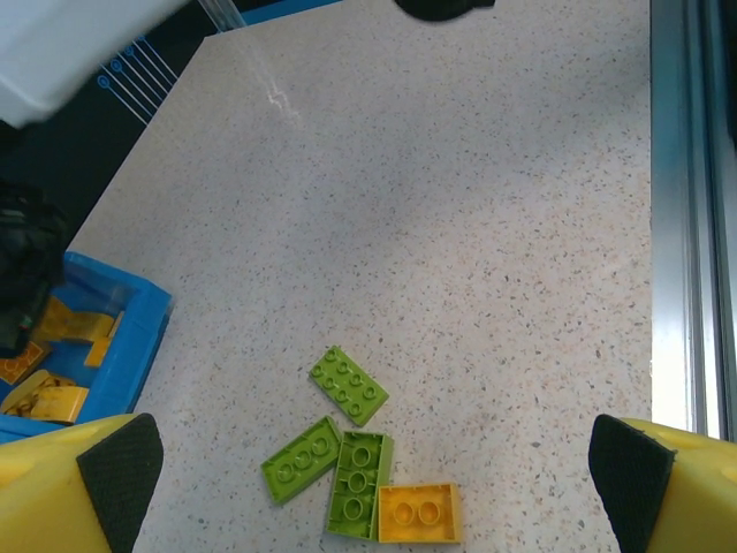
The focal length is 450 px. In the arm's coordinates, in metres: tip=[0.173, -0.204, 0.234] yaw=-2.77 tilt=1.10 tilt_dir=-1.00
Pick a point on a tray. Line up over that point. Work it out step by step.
Tray: pixel (127, 334)
Going straight down, the gripper lands at: (511, 528)
Offset right in the image ≈ -0.307 m
Offset up in the image ≈ 0.155 m
Image right, in the arm's axes = (cos(yaw), sin(yaw)) = (cos(-2.77), sin(-2.77)) = (-0.932, -0.363)
Image up, in the arm's axes = (-sin(yaw), cos(yaw)) = (0.363, -0.932)
Move = offset right × image right + offset up × image up = -0.307 × (-0.932, -0.363) + 0.155 × (0.363, -0.932) = (0.342, -0.033) m
Target = tip + move = (0.173, -0.204) + (0.342, -0.033) = (0.515, -0.237) m
Distance to move = √(0.342² + (-0.033)²) = 0.344 m
Already lined up (within 0.02 m)? 0.344 ≥ 0.02, so no
